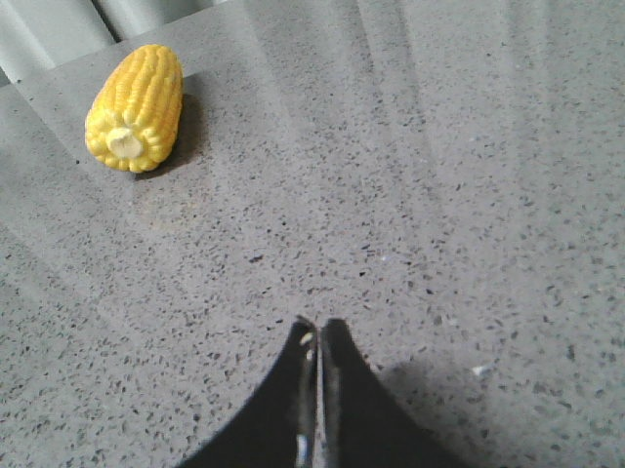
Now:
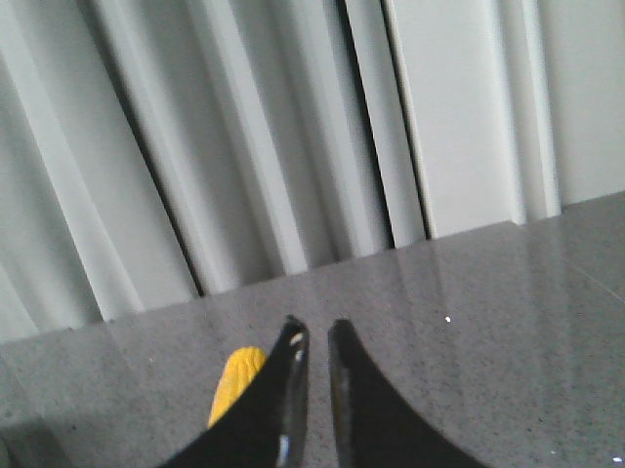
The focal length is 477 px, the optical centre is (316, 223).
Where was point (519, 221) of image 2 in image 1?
out of view
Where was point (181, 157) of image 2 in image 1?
out of view
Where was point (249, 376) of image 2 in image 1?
[146, 60]
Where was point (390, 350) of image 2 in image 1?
[326, 34]
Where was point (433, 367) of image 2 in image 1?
[375, 34]
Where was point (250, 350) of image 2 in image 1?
[154, 47]
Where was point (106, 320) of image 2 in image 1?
[14, 81]
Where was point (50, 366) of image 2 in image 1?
out of view
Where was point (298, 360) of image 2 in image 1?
on the gripper
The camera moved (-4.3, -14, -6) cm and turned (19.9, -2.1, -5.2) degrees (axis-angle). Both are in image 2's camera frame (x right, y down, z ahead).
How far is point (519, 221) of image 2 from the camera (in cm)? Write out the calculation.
Match in image 1: out of view, so can't triangulate
Estimated depth ≈ 70.1 cm
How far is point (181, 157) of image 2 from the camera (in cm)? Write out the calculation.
Match in image 1: out of view, so can't triangulate
Estimated depth ≈ 66.9 cm
